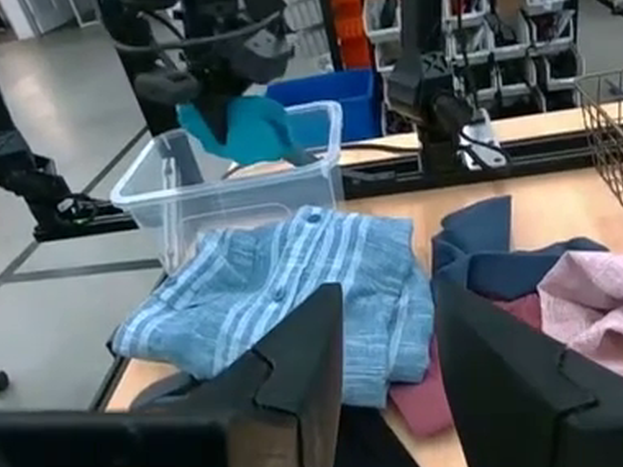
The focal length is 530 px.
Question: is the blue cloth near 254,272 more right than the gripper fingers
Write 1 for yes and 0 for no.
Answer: 0

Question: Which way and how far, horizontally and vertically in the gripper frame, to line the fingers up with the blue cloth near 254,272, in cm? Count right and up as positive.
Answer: -9.2, -19.0

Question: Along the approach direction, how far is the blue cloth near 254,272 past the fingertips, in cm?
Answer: 38.5

